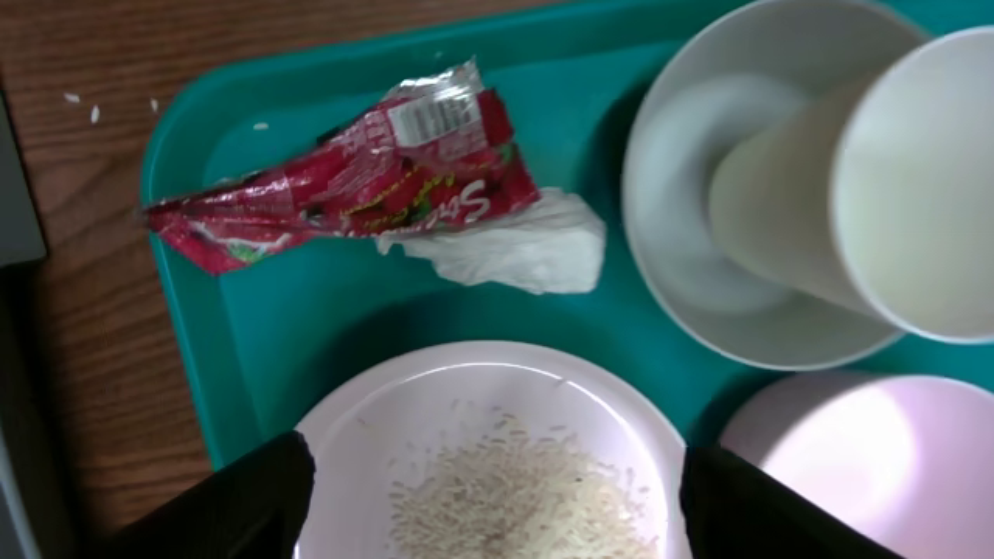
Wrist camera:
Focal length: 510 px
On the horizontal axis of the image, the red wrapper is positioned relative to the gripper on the left.
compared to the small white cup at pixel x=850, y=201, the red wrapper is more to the left in this shot.
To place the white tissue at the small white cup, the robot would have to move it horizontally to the right in the image.
